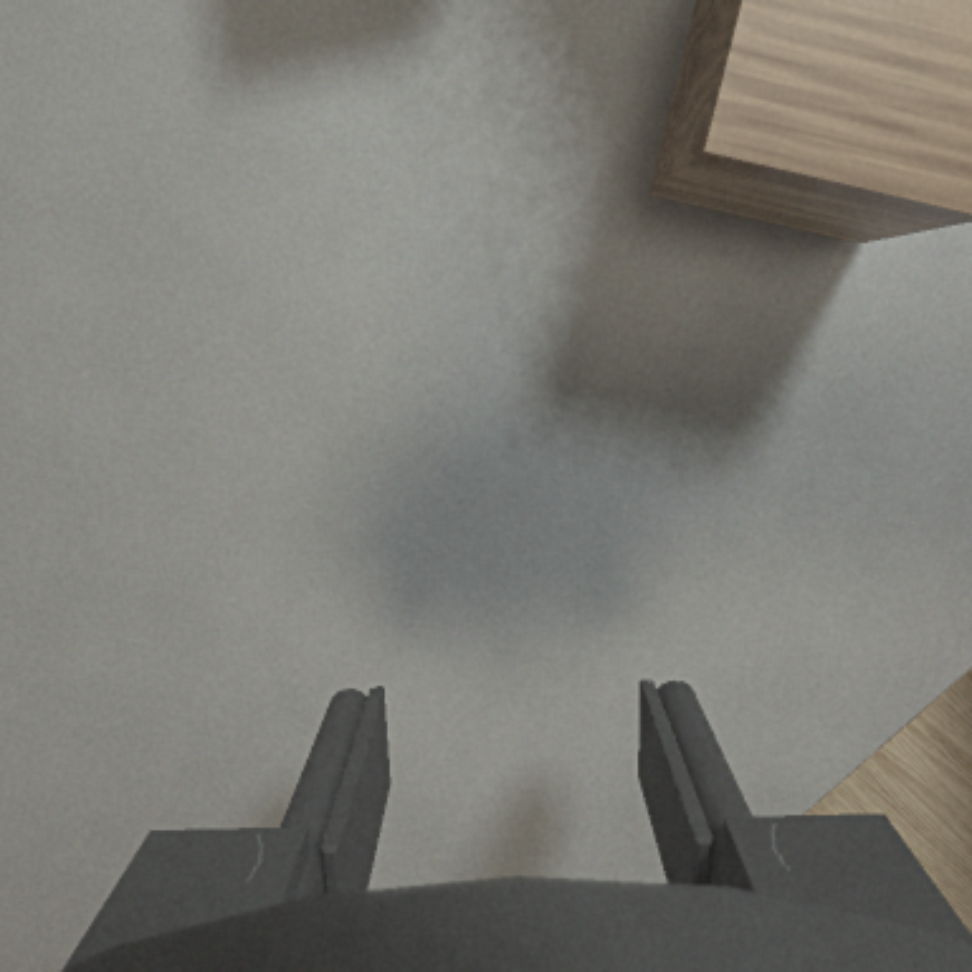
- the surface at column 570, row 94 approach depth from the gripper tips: 32 millimetres
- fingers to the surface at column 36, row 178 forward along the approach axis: 31 millimetres
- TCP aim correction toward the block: 38 millimetres to the right / 81 millimetres up
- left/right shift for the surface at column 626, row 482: 19 millimetres to the right
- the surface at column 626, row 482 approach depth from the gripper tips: 29 millimetres
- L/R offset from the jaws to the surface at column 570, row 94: 9 millimetres to the right
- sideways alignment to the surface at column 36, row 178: 74 millimetres to the left
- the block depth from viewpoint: 95 millimetres
